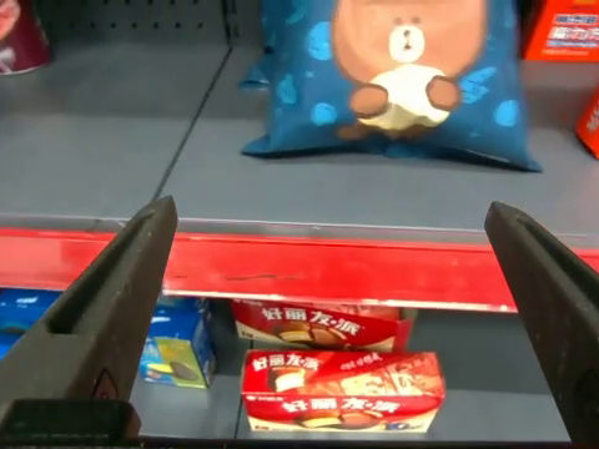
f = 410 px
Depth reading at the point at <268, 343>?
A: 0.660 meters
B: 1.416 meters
A
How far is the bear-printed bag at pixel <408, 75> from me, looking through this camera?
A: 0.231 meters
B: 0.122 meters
A
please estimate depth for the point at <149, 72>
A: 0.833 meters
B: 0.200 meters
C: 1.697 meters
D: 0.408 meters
D
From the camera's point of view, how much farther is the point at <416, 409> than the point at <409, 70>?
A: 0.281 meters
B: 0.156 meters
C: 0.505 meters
A
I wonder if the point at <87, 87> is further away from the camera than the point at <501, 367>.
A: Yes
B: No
B
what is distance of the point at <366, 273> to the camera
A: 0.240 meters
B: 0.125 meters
A
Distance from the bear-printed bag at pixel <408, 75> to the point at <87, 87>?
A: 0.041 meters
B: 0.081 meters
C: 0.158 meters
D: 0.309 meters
D
